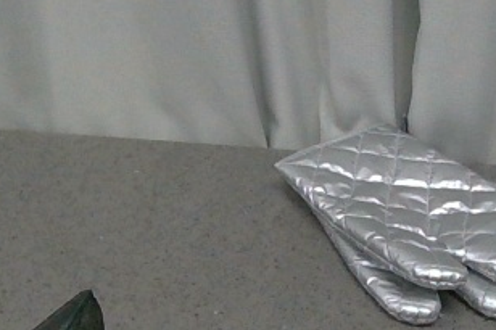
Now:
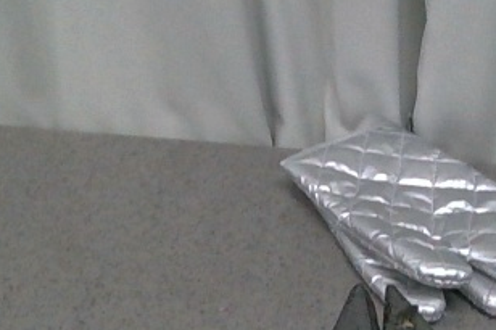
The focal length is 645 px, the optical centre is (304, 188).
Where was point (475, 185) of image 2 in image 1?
[471, 186]
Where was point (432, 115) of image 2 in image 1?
[427, 115]
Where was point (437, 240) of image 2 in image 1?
[432, 241]
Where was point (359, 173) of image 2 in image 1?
[354, 174]
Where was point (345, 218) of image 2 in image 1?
[340, 219]
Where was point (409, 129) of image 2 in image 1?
[404, 130]
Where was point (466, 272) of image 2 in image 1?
[461, 274]
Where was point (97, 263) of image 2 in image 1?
[91, 266]
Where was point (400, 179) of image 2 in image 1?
[395, 180]
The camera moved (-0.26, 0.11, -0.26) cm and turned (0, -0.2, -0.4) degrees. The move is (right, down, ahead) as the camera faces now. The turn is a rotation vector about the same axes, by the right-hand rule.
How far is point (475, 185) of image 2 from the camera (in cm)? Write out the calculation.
In image 1: (471, 186)
Lens distortion: small
With the camera's turn undone = (471, 186) rotated by (0, 0.2, 0.4) degrees = (473, 187)
Parallax in x = 473 − 475 = -2 px, too small to triangulate
Estimated depth ≈ 58.5 cm
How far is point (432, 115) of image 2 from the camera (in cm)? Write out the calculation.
In image 1: (427, 115)
Lens distortion: small
With the camera's turn undone = (427, 115) rotated by (0, 0.2, 0.4) degrees = (430, 116)
Parallax in x = 430 − 432 = -2 px, too small to triangulate
Estimated depth ≈ 65.3 cm
